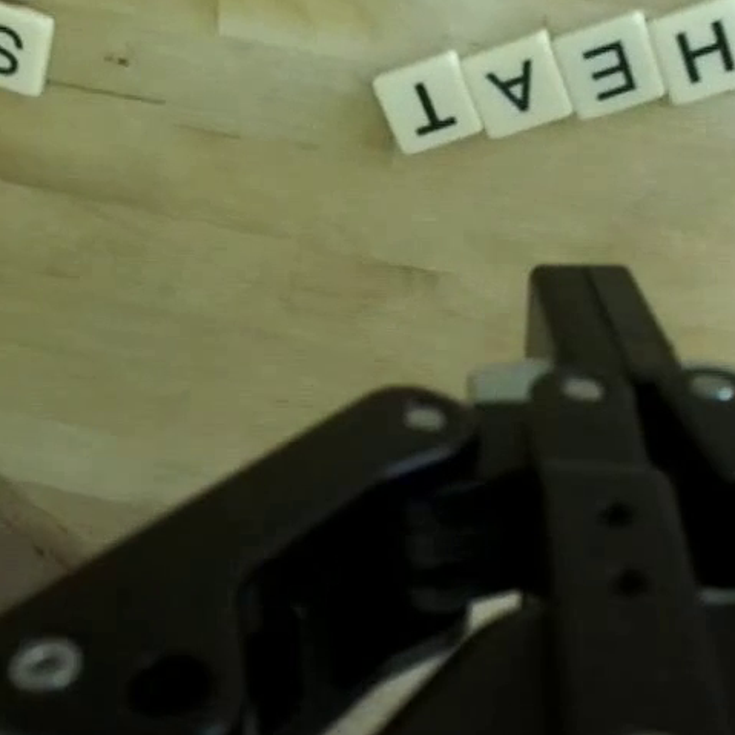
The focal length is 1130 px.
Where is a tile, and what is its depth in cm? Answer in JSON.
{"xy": [603, 56], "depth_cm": 22.9}
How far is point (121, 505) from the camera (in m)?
0.31
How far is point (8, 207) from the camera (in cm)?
26.9
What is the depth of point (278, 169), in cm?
25.4
